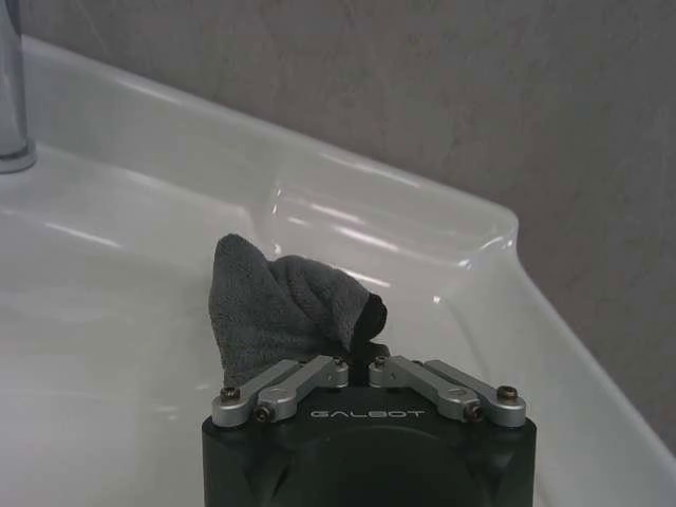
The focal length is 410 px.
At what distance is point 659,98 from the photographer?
1.142ft

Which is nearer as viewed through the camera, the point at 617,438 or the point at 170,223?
the point at 617,438

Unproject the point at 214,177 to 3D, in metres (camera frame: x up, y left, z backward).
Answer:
(0.062, 0.092, -0.325)

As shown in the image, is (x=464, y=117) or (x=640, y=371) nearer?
(x=464, y=117)

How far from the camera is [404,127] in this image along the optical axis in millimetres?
348

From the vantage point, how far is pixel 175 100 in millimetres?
300

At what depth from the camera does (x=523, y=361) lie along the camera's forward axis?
10.73 inches

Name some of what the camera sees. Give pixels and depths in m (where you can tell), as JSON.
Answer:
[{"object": "washbasin", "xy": [401, 226], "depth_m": 0.347}, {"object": "towel", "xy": [283, 304]}]

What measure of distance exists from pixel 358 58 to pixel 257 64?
0.078 m

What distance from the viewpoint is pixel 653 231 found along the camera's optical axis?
0.419 metres

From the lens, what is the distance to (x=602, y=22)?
0.314 metres

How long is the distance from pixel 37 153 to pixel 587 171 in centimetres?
45.7

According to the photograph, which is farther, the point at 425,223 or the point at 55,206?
the point at 425,223

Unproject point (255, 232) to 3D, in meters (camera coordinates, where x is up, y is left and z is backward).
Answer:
(0.018, 0.058, -0.314)

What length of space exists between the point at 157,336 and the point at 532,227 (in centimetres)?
35.6

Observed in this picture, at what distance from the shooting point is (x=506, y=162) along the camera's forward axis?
0.371 metres

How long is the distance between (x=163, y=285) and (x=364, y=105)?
211 millimetres

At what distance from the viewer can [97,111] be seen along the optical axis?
0.978ft
